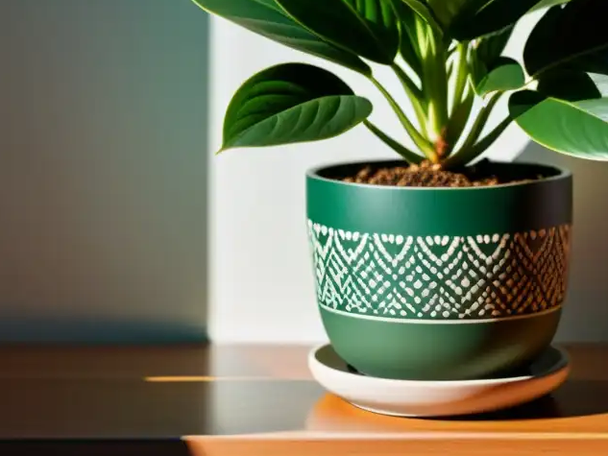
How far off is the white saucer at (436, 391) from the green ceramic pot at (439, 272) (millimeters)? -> About 62 mm.
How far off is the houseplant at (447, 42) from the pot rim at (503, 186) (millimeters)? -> About 84 mm.
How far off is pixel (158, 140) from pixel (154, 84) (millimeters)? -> About 35 mm.
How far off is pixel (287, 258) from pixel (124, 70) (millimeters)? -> About 156 mm.
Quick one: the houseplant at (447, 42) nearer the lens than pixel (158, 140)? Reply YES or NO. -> YES.
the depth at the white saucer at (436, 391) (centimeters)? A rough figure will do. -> About 85 cm.
